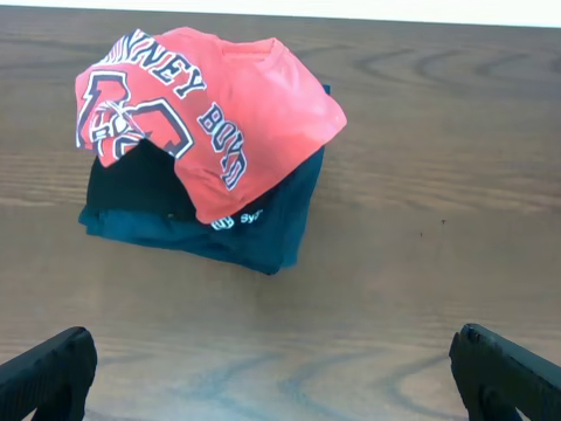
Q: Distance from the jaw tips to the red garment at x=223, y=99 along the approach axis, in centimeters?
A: 34.4
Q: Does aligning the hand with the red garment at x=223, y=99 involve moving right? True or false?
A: false
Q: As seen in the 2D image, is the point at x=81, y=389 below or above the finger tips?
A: below
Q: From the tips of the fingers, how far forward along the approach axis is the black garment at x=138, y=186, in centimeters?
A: 31.0
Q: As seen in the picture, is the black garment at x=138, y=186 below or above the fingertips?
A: above
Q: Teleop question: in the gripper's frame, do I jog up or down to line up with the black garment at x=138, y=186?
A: down
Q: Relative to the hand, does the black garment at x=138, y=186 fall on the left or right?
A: left
